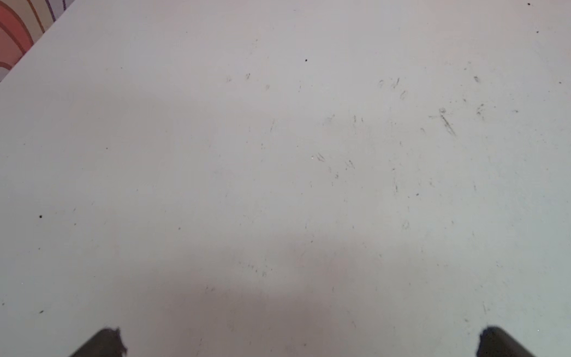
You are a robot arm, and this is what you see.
1. Given the surface at 86,216 and the surface at 464,48, return the one farther from the camera.
The surface at 464,48.
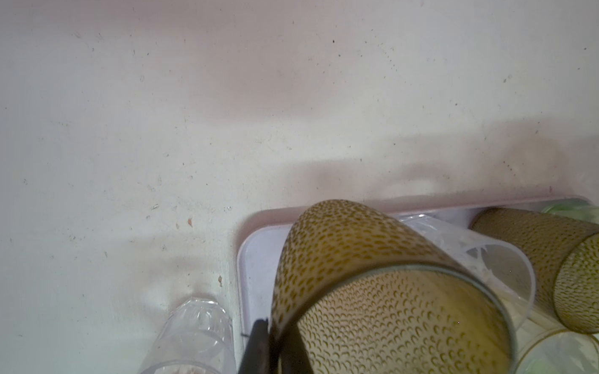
2. Given the surface at 508,193 and the surface at 330,108, return the one farther from the camera.
The surface at 508,193.
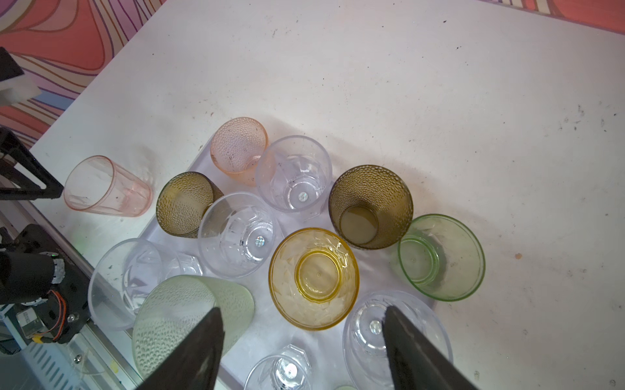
3. Given the surface at 414,348 and the surface at 506,249, return the one farther from the camera.
The surface at 506,249.
